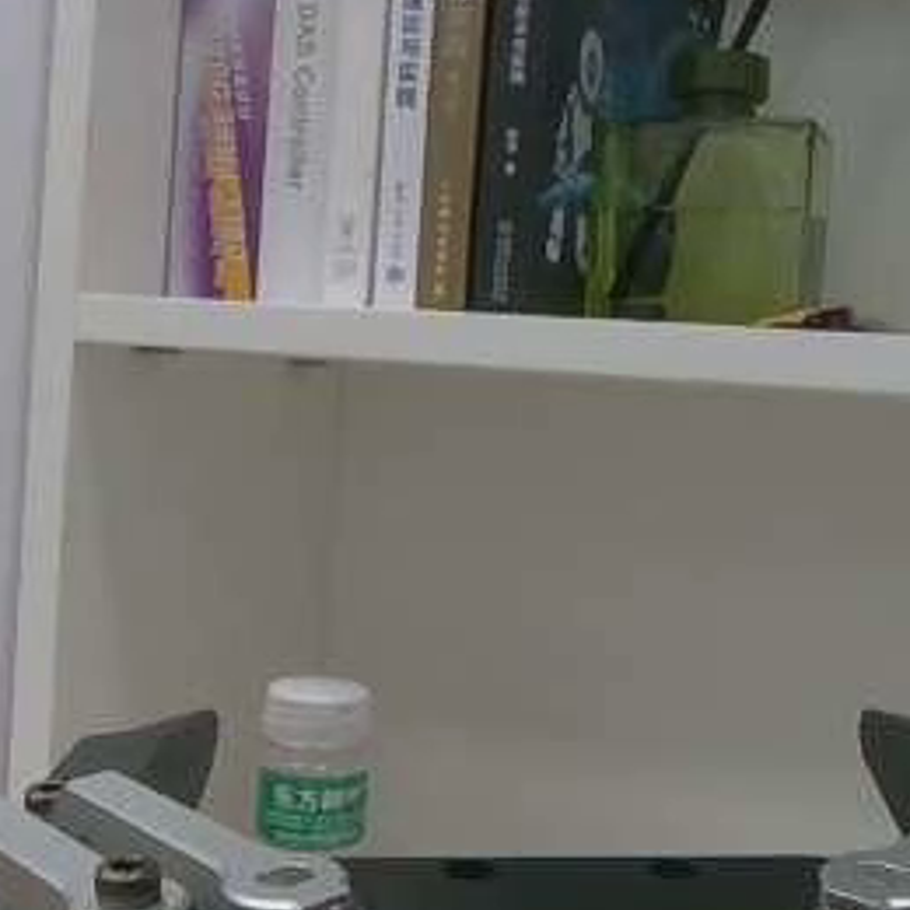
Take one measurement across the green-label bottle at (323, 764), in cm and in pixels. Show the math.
Real span ≈ 3.9 cm
Opposite edges: (264, 764), (369, 764)
Apparent span = 369 - 264 = 105 px
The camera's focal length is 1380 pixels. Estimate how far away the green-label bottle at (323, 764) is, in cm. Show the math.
Depth = focal length × real span / apparent span = 1380 × 3.9 / 105 = 51.3 cm
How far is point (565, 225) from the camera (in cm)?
53.9
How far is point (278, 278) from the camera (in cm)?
55.3
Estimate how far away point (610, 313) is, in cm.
56.9
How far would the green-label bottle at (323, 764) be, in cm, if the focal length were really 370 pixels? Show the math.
Depth = focal length × real span / apparent span = 370 × 3.9 / 105 = 13.7 cm
